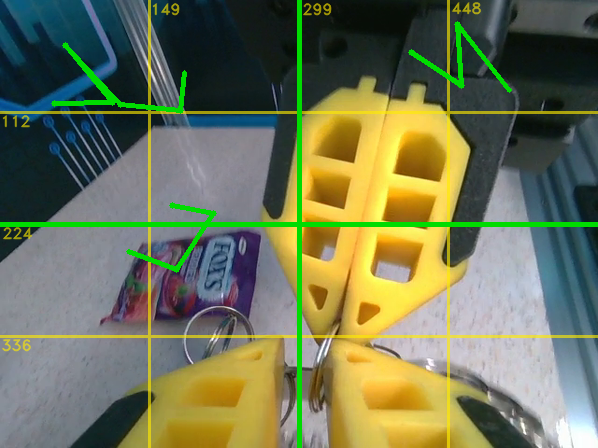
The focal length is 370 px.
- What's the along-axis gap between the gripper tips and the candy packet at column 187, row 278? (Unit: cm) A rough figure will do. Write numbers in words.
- twenty-six centimetres
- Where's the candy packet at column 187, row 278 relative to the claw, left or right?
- left
